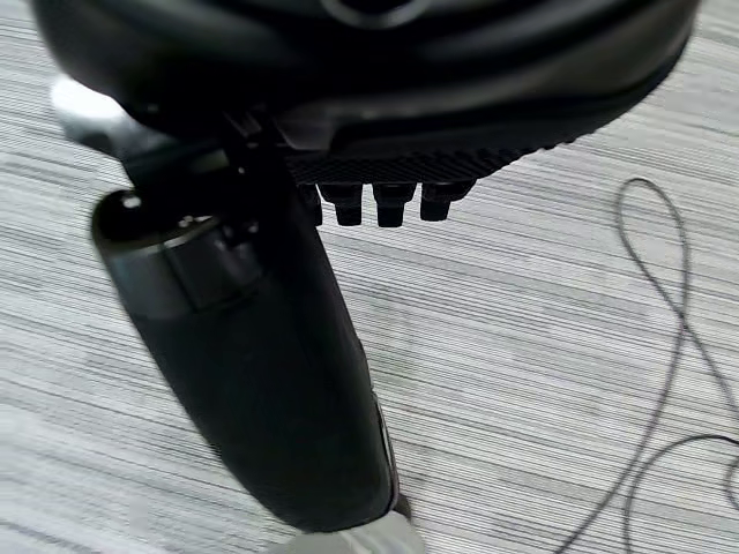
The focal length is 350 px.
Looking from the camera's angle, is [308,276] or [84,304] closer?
[308,276]

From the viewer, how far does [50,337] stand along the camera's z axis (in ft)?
2.043

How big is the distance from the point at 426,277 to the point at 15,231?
819mm

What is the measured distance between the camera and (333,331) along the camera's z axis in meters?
0.068

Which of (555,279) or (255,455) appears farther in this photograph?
(555,279)

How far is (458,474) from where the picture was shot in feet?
1.800

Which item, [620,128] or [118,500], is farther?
[620,128]

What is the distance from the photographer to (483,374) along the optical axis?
588 mm

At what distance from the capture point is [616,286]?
2.054ft

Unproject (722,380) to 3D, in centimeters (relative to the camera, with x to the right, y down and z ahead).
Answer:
(59.7, 15.5, 57.7)

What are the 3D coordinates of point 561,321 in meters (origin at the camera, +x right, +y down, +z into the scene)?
(0.340, 0.058, 0.611)

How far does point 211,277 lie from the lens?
0.052 metres

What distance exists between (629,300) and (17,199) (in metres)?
1.211

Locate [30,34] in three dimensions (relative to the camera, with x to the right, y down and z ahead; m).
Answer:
(-0.855, -0.645, 0.848)

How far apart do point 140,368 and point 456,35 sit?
0.716 meters

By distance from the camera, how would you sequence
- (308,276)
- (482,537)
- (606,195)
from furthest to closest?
(606,195), (482,537), (308,276)

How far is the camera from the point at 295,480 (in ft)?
0.242

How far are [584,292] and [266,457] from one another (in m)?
0.690

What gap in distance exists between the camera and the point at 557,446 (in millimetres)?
558

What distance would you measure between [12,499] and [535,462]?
2.772ft

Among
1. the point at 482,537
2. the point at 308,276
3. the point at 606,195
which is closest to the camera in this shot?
the point at 308,276

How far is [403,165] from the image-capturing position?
0.071 metres

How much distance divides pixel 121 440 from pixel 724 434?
0.988 meters
